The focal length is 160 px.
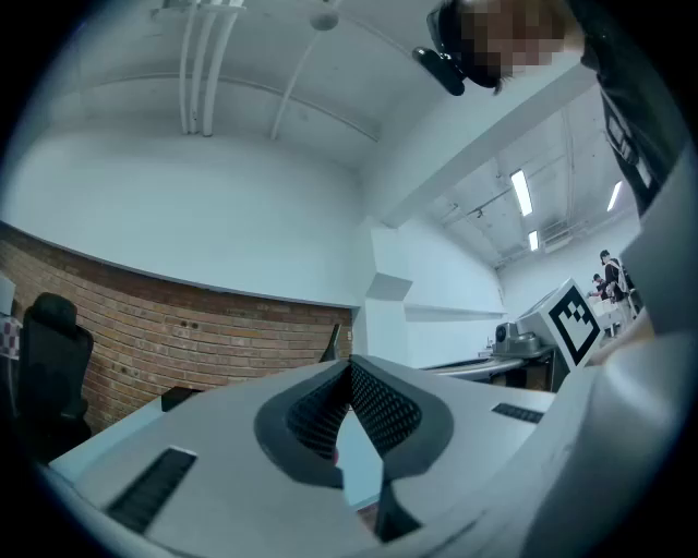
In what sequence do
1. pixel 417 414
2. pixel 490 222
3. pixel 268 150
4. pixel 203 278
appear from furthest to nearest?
pixel 490 222, pixel 268 150, pixel 203 278, pixel 417 414

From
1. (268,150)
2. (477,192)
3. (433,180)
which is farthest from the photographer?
(477,192)

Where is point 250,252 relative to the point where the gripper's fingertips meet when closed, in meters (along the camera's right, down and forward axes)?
(-0.610, -0.197, 0.797)

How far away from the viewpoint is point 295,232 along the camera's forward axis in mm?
1122

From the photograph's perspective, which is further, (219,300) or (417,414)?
(219,300)

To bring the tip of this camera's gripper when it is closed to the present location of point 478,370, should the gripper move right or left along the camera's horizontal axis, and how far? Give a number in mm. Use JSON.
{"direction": "right", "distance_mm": 90}

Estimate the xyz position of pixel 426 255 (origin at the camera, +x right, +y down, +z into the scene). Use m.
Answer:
(1.033, -0.269, 2.045)

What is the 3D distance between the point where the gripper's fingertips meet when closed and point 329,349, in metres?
0.806

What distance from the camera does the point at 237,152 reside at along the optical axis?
1070 millimetres

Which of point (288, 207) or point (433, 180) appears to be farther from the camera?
point (288, 207)

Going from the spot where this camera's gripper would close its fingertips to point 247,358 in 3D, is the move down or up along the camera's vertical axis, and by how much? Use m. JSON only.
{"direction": "down", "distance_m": 0.426}

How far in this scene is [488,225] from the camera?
8.734ft

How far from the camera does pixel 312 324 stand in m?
1.093

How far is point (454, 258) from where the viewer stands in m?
2.544

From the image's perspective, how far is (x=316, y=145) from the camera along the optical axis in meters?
1.540

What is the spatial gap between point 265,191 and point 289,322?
39.19 inches

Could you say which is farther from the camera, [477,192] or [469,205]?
[469,205]

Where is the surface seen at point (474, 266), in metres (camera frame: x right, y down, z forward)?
(2.790, -0.207, 3.112)

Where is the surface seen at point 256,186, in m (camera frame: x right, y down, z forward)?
(-0.709, -0.686, 1.074)

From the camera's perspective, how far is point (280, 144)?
54.32 inches

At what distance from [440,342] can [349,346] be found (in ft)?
4.160

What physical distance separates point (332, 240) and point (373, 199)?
63.0 cm

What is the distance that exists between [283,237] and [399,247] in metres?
0.933

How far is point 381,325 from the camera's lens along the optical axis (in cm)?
116.0

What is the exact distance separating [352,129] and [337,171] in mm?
502

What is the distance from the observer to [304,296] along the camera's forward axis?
100.3 centimetres

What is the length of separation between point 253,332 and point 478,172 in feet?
10.157
